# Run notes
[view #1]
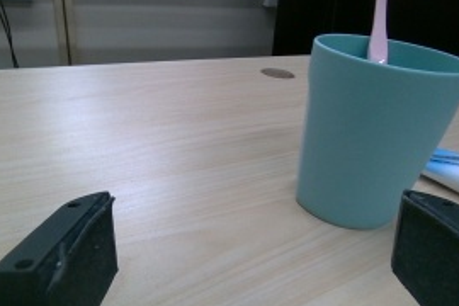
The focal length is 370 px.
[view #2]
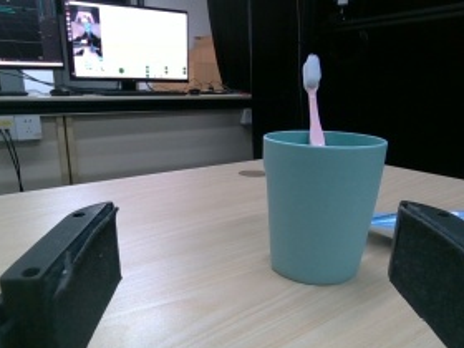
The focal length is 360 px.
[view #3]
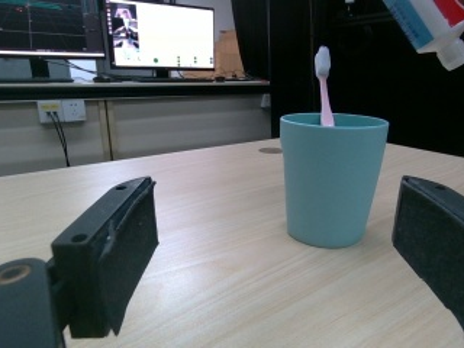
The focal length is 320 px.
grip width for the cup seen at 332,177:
71 mm
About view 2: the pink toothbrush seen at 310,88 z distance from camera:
305 mm
